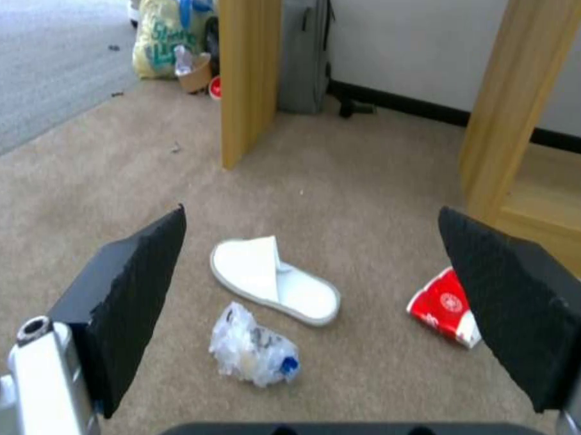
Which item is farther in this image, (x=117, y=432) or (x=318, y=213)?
(x=318, y=213)

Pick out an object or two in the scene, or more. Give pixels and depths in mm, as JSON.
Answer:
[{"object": "crumpled plastic wad", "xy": [252, 352], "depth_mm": 457}, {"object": "red packet", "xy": [446, 305], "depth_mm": 579}]

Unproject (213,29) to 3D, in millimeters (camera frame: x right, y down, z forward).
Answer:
(-317, -583, 1272)

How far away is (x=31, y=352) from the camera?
0.062m

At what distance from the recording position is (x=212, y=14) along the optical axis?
1287 mm

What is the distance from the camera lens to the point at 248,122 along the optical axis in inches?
37.58

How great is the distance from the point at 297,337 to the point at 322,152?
0.566 meters

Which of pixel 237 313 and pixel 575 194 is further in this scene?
pixel 575 194

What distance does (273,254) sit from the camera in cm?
61.0

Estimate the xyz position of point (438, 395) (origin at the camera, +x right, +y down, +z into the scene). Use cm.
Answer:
(23.9, 21.6, 49.7)

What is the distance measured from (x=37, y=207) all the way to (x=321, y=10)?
0.975m

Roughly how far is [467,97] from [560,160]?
39.6 centimetres

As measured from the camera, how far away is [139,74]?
1310 millimetres

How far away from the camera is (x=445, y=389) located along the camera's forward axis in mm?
504

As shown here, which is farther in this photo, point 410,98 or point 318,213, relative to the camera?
point 410,98

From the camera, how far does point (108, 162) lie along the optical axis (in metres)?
0.861

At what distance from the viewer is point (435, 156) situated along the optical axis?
1.063m

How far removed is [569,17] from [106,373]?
0.767 metres
